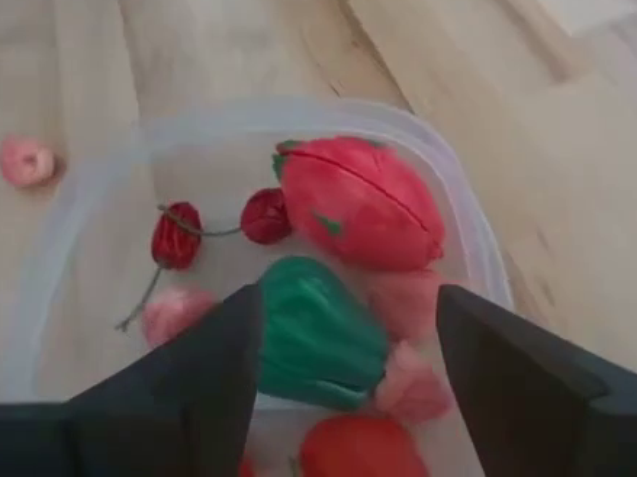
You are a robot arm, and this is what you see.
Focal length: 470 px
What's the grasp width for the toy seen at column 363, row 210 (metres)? 0.054 metres wide.
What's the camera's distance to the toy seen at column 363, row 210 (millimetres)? I'd estimate 161 millimetres.
